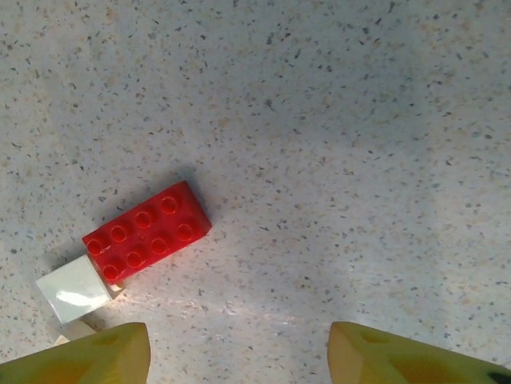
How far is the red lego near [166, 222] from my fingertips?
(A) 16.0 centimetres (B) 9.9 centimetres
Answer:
B
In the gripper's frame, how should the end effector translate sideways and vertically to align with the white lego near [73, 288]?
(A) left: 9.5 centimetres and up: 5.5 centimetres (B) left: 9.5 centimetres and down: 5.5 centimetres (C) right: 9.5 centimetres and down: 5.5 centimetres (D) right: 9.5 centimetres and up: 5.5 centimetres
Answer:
B
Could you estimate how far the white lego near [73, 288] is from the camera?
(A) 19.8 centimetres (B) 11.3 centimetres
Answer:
A
